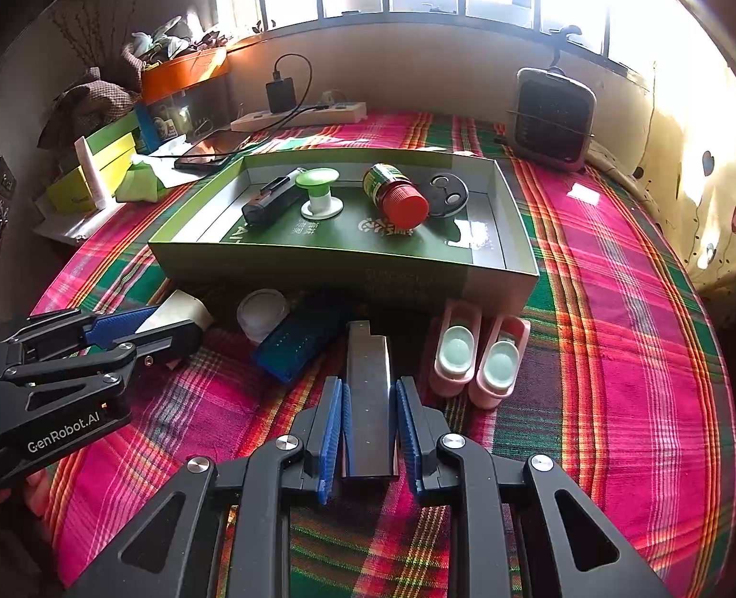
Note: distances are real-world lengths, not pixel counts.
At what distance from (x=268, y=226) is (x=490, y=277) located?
16.8 cm

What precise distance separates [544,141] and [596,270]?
0.735ft

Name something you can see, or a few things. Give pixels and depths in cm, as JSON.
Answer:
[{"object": "dark bar", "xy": [369, 398], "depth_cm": 11.4}]

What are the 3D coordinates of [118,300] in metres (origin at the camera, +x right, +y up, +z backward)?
(-0.210, 0.002, -0.181)

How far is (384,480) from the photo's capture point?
96 millimetres

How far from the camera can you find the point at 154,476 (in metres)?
0.10

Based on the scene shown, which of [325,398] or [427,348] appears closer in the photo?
[325,398]

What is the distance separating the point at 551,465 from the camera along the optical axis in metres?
0.06

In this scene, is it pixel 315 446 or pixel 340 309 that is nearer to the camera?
pixel 315 446

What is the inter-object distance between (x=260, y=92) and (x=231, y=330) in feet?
2.16

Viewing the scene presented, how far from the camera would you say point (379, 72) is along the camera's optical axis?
45.0 centimetres

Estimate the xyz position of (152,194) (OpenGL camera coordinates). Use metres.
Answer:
(-0.276, 0.138, -0.285)

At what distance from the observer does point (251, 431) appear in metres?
0.12

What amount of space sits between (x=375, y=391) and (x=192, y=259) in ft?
0.46

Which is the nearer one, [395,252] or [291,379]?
[291,379]

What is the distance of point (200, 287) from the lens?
181 mm

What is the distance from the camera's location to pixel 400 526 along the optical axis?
3.48 inches

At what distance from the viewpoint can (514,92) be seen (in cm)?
28.0
